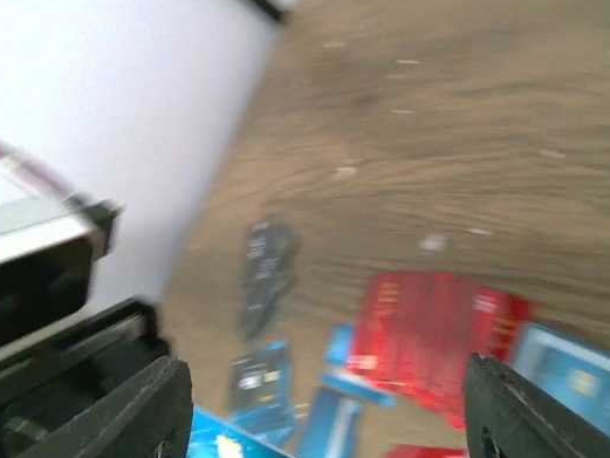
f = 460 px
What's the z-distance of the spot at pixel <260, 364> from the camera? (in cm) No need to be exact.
47
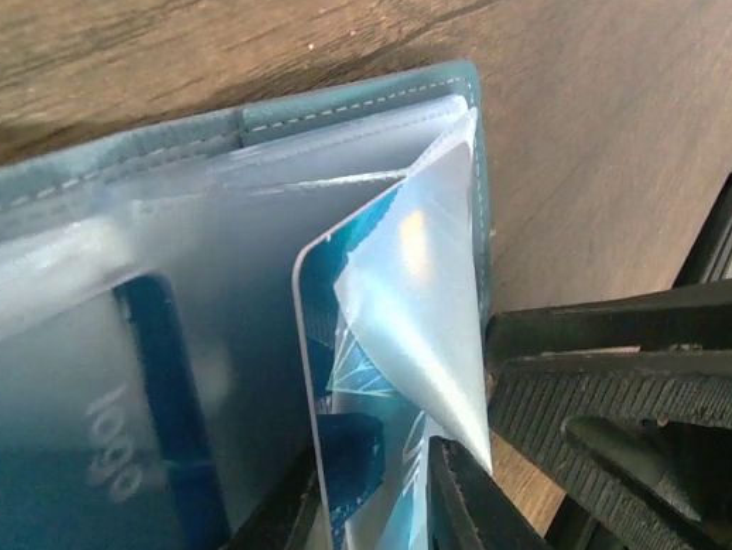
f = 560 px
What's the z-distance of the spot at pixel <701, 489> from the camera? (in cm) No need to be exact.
13
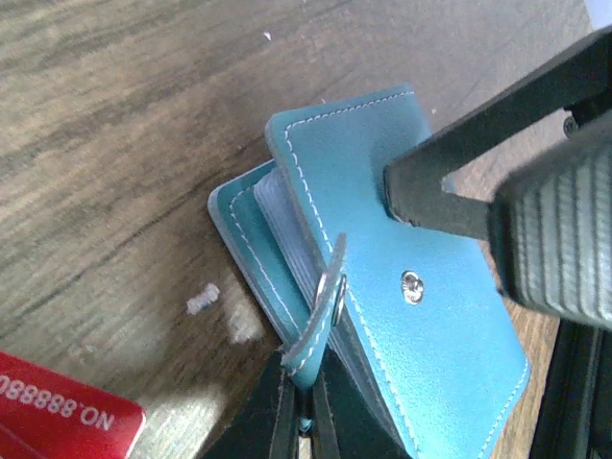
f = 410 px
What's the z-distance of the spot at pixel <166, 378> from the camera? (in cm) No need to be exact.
8
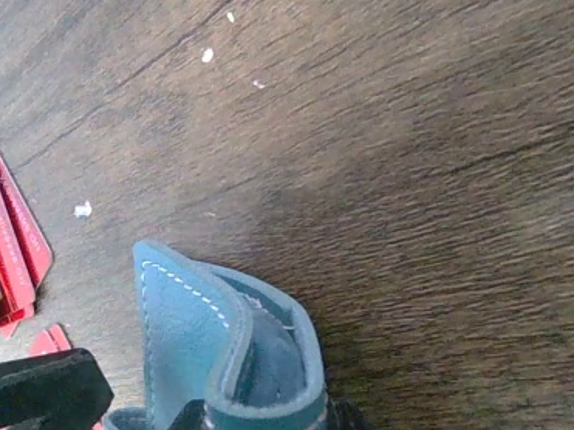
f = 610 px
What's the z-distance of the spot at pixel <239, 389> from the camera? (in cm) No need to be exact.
7
